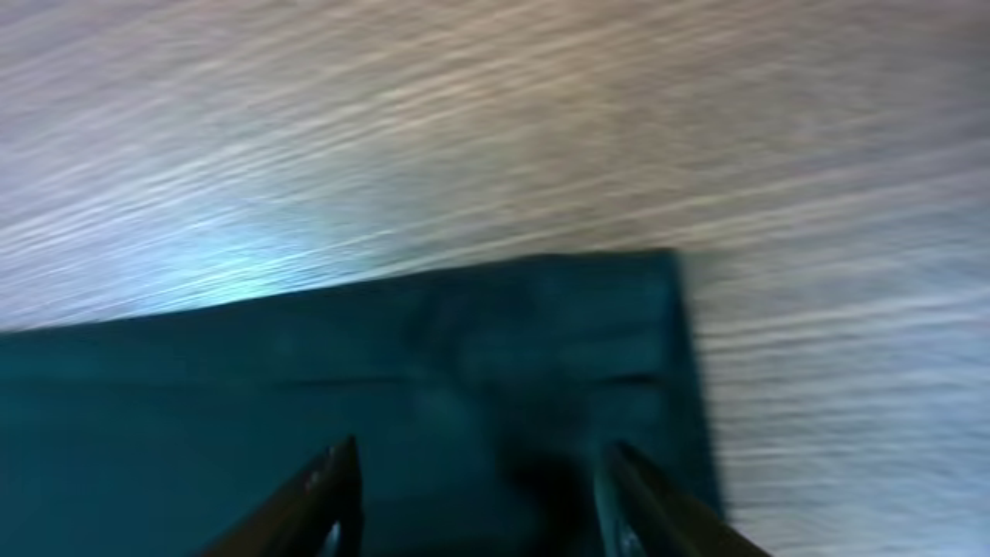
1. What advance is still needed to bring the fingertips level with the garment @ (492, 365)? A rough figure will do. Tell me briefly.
Approximately 32 millimeters.
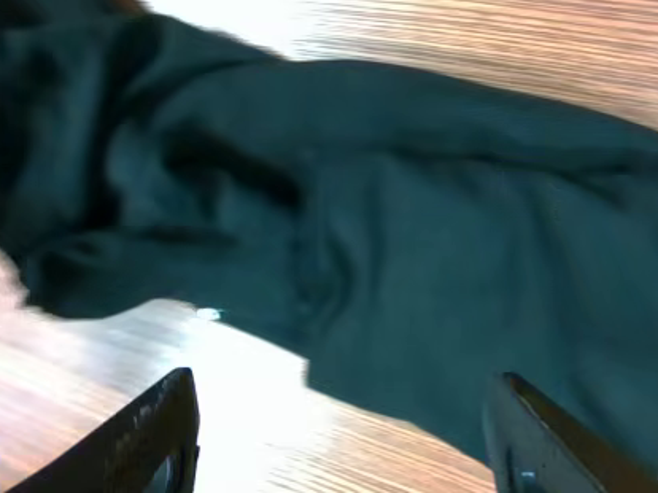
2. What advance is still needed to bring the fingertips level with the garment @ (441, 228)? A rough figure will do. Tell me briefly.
Approximately 142 millimeters.
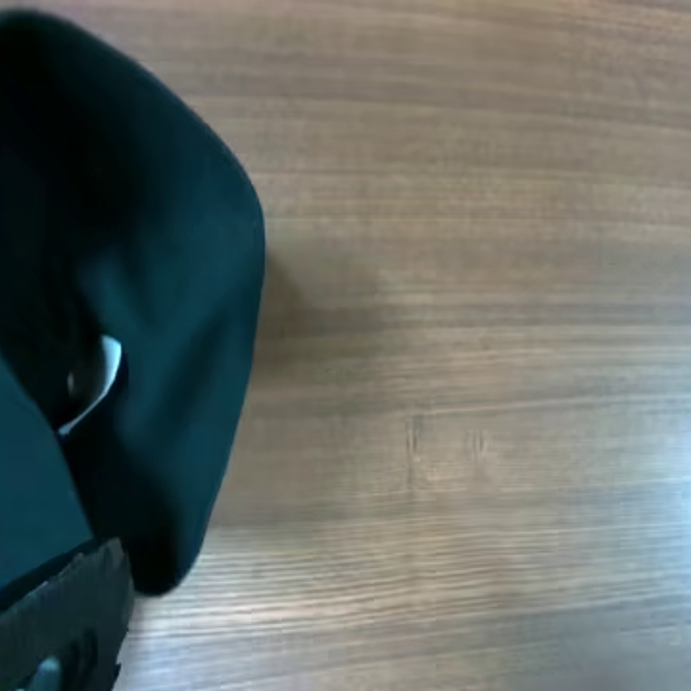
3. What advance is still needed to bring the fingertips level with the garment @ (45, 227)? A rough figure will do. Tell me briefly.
Approximately 105 millimeters.
